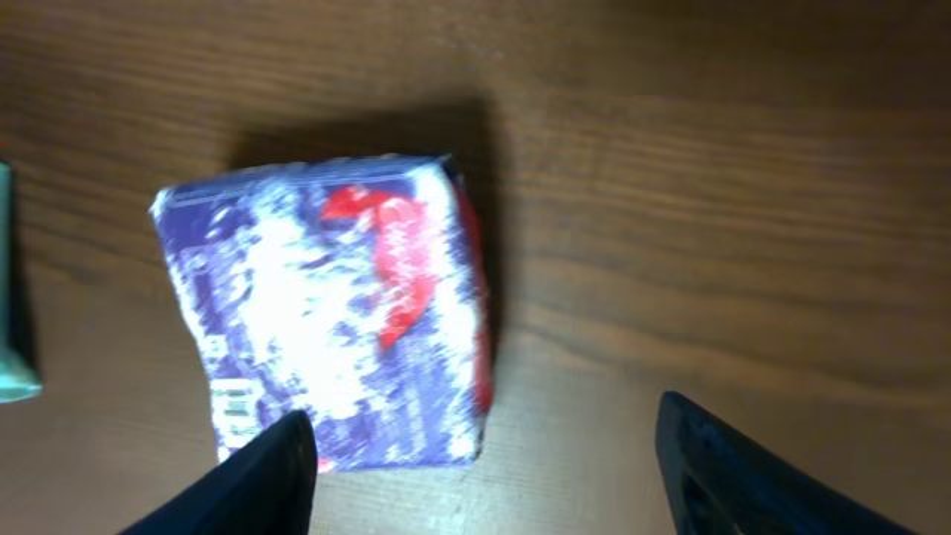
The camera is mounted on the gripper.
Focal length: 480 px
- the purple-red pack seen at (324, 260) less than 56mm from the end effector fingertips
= no
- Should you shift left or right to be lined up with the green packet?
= left
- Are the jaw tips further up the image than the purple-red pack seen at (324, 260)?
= no
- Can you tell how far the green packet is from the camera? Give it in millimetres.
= 255
